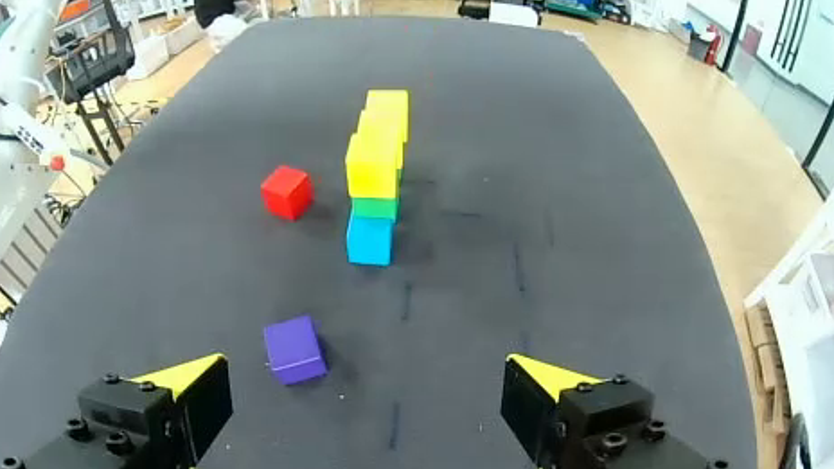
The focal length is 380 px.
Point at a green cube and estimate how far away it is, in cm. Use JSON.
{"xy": [381, 209], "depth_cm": 26.1}
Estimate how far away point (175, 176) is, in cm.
37.2
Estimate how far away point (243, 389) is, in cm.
22.1
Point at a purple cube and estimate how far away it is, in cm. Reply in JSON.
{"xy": [290, 340], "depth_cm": 21.2}
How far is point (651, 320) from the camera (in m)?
0.229
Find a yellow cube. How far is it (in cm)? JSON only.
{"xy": [371, 164], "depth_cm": 22.7}
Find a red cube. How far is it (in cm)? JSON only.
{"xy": [286, 191], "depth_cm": 29.8}
